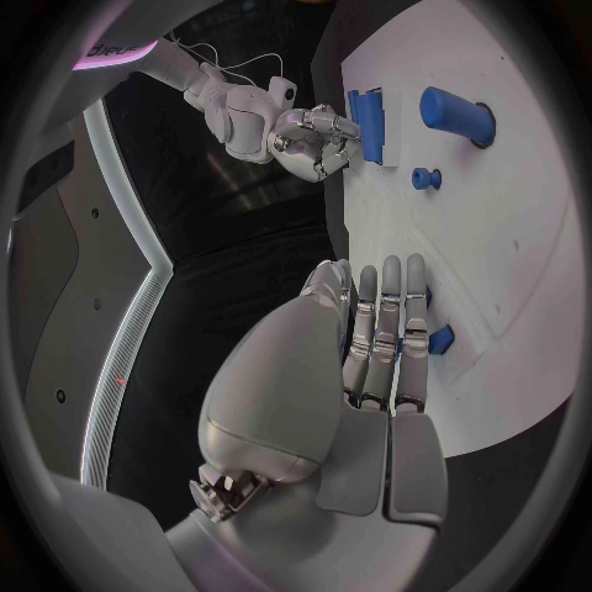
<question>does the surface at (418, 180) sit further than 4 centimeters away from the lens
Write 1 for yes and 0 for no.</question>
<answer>1</answer>
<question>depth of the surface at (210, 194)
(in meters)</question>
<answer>Around 1.008 meters.</answer>
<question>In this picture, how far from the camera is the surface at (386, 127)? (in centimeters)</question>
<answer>Roughly 11.0 centimeters from the viewpoint.</answer>
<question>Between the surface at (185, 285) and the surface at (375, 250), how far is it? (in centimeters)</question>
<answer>Somewhere around 142.4 centimeters.</answer>
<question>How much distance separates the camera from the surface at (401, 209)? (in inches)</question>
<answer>It's about 5.7 inches away.</answer>
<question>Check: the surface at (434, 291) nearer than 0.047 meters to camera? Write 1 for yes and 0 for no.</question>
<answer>0</answer>
